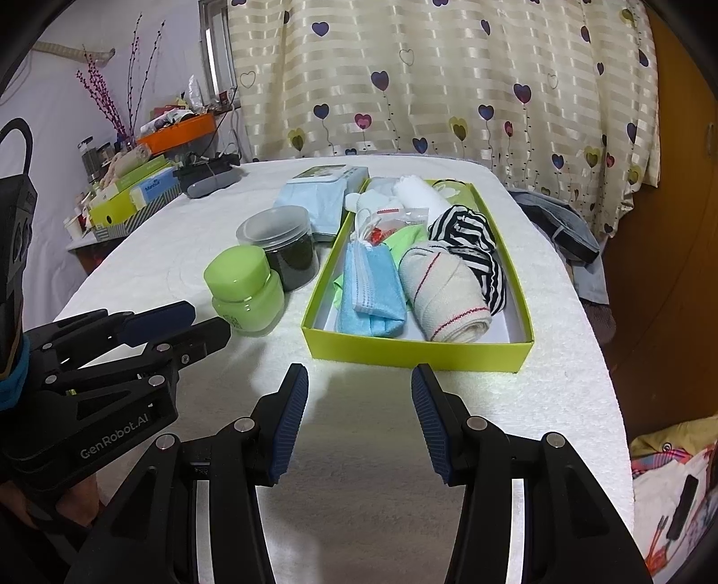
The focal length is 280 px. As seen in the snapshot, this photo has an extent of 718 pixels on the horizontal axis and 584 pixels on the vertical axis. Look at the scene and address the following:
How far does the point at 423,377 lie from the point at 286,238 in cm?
16.4

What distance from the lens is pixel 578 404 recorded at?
0.14 m

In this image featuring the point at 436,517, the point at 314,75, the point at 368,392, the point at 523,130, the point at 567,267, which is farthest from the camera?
the point at 523,130

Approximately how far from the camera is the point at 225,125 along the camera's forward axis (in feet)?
2.50

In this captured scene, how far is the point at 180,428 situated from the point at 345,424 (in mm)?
122

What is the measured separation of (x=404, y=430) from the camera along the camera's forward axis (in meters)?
0.15

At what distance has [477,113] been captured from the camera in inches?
22.86

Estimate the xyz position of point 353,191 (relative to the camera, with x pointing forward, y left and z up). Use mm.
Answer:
(301, 4, 126)

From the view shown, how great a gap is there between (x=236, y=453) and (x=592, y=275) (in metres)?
0.76

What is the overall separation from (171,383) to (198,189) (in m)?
0.57

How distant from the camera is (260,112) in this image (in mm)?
608

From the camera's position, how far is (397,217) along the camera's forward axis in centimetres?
24.4

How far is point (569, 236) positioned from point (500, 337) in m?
0.52

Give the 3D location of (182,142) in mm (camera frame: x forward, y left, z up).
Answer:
(658, 568, 517)

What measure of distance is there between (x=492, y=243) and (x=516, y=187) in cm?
72.5

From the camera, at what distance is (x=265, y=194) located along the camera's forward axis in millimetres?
457

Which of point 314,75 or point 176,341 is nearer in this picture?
point 176,341

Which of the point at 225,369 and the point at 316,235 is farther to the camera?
the point at 316,235

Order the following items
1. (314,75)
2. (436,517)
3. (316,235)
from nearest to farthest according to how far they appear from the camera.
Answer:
1. (436,517)
2. (316,235)
3. (314,75)

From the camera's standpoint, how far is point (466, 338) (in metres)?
0.16

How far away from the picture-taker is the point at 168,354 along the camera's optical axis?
0.10 m

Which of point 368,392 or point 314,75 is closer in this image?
point 368,392

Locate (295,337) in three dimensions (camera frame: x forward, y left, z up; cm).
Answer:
(21.2, 4.8, -2.8)
